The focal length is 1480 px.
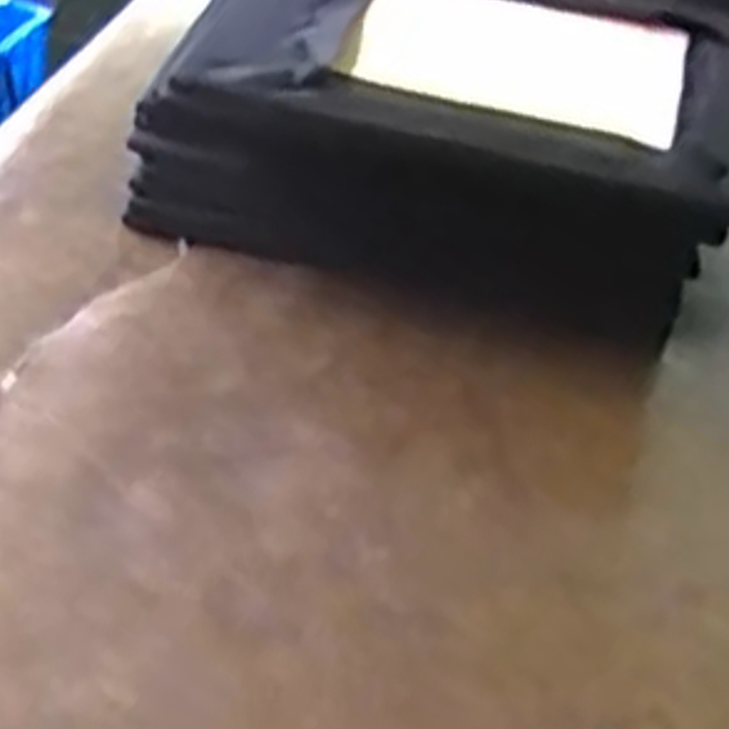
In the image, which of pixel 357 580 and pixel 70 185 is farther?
pixel 70 185

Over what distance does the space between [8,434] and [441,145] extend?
0.897ft

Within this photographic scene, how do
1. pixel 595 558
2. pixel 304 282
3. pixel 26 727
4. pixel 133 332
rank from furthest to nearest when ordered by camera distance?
pixel 304 282
pixel 133 332
pixel 595 558
pixel 26 727

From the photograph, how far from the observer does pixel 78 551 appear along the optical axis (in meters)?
0.619

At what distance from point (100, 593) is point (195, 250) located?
11.77 inches

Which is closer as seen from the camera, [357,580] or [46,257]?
[357,580]

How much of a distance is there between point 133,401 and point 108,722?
0.203m

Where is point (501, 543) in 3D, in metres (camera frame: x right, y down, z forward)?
(0.062, 0.081, 0.673)

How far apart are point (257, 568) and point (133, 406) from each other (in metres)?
0.120

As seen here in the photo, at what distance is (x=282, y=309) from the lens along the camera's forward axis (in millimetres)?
825

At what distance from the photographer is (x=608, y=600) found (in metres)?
0.656

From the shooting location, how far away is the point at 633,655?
631 mm

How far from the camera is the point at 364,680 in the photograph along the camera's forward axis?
586 mm

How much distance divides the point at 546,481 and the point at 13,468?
251 millimetres

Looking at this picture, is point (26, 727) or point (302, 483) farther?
point (302, 483)

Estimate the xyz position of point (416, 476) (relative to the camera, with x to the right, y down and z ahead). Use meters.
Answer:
(0.025, 0.053, 0.705)

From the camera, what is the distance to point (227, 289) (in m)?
0.825

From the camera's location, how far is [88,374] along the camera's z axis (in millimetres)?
725

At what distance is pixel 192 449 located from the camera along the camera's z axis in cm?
69.4

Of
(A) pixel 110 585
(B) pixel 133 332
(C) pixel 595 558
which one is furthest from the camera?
(B) pixel 133 332

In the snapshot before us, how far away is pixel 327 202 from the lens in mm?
835

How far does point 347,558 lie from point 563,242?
9.76 inches

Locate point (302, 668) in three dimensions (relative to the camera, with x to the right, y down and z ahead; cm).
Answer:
(-2.5, 12.1, 58.6)
